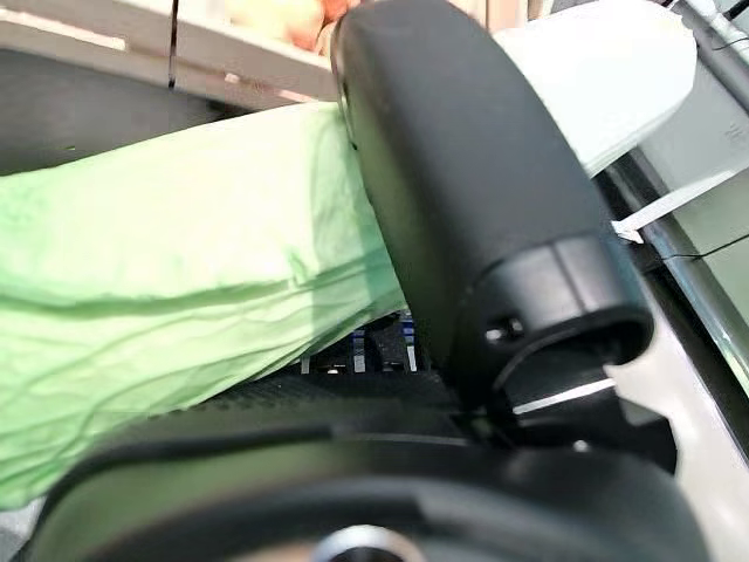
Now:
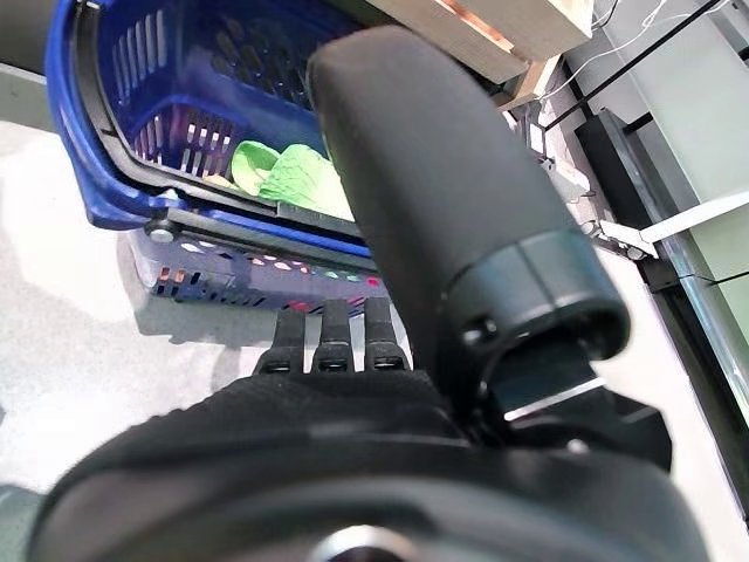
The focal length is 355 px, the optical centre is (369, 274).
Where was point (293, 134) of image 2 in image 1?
hidden
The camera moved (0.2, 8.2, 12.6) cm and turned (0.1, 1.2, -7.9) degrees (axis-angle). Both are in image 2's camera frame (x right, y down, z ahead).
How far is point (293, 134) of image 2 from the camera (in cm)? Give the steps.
Same point in image 1: hidden, so can't triangulate
Depth by eye: about 48.8 cm
